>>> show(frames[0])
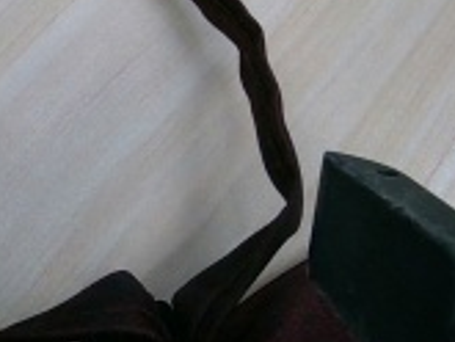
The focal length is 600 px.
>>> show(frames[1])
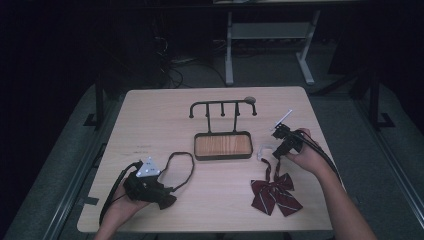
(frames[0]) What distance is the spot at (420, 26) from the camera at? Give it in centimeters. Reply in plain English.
Maybe 18.1 cm.
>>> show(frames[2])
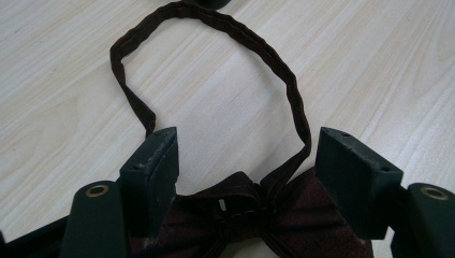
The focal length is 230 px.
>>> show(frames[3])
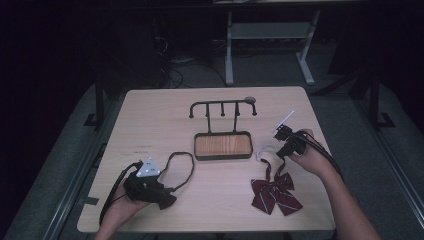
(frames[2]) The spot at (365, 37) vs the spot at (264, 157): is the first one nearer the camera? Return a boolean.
False
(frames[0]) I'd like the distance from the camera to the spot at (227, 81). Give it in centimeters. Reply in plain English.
It's roughly 16.4 cm from the lens.
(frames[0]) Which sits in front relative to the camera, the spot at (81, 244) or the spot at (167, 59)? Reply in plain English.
The spot at (81, 244) is closer.
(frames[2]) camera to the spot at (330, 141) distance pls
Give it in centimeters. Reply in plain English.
About 8.9 cm.
